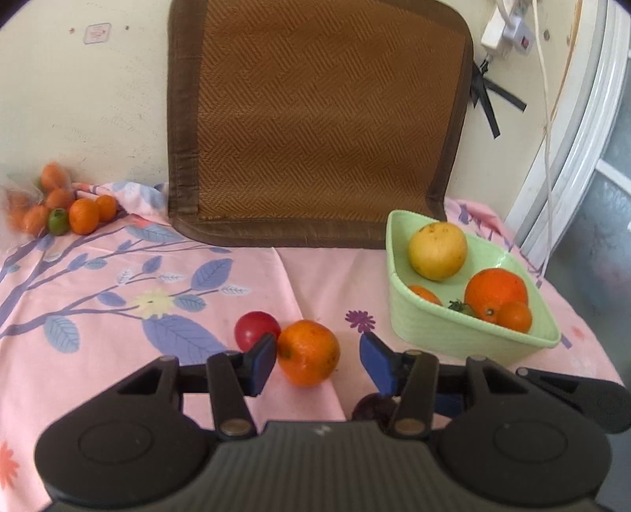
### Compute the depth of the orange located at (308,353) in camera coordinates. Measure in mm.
Approximately 156 mm.

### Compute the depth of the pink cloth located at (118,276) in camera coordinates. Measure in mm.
Approximately 203 mm.

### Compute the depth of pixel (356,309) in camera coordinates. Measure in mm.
Approximately 243 mm.

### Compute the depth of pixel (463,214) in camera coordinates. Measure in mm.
Approximately 438 mm.

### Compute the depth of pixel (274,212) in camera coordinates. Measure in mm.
Approximately 326 mm.

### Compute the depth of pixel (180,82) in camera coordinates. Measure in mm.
Approximately 239 mm.

